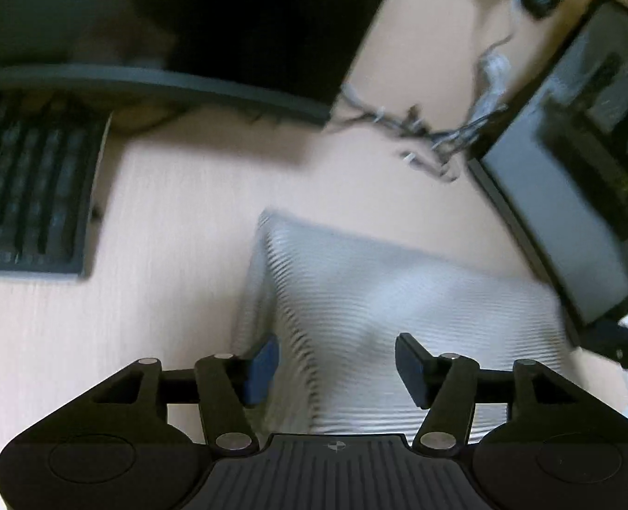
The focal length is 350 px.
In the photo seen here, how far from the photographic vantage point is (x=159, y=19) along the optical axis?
0.548ft

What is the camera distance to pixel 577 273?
0.35 metres

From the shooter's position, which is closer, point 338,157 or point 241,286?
point 241,286

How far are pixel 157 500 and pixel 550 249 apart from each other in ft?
1.60

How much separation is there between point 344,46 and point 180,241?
179mm

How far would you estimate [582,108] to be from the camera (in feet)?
1.11

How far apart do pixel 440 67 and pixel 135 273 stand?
1.559ft

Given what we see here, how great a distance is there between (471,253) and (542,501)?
0.39 m

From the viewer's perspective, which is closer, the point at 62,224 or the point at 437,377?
the point at 437,377

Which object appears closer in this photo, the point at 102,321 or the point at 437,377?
the point at 437,377

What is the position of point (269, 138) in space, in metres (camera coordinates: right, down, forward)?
(-0.048, -0.125, 0.365)

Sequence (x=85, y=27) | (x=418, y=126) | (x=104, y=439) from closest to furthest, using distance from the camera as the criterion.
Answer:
(x=104, y=439), (x=85, y=27), (x=418, y=126)

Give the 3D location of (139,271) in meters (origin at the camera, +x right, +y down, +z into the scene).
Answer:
(-0.118, 0.010, 0.218)

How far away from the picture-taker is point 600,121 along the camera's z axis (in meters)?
0.32

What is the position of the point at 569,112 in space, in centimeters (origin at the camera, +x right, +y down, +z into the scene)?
(34.4, -19.8, 35.9)

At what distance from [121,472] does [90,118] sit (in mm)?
268

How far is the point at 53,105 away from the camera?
0.21m

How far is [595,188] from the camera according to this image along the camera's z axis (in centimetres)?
33.3

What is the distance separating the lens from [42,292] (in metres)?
0.18

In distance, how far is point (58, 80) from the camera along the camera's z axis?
171mm

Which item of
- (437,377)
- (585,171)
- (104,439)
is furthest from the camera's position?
(585,171)

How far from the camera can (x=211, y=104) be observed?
0.22 m

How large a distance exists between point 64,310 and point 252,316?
12.6cm
